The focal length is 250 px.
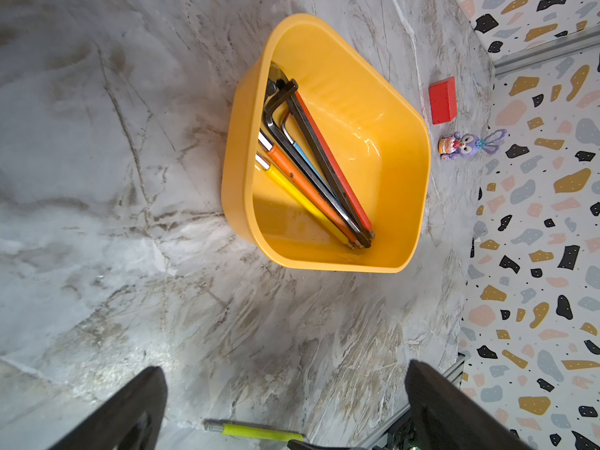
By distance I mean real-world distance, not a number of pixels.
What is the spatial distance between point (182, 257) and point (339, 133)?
0.683 feet

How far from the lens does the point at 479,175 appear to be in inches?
25.69

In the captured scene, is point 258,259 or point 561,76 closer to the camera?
point 258,259

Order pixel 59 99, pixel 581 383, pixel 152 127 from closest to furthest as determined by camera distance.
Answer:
pixel 59 99 → pixel 152 127 → pixel 581 383

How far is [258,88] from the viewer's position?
0.151 meters

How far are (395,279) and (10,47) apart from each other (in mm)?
453

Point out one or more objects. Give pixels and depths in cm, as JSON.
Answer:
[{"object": "sleeved hex key", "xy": [257, 431], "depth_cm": 24.7}]

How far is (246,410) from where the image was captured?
0.240m

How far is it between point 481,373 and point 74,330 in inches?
35.86

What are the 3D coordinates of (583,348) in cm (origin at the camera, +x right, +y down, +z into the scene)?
(62.2, 25.5, 57.9)

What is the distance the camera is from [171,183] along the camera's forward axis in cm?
18.1

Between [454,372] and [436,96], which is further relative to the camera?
[454,372]

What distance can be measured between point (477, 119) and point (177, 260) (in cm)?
68.7

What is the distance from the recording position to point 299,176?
0.243 meters

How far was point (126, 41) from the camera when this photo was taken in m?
0.157

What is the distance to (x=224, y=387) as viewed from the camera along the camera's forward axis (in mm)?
222

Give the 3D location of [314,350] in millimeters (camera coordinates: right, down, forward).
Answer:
(16, 141, 299)

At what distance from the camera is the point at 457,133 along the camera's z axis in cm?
46.9
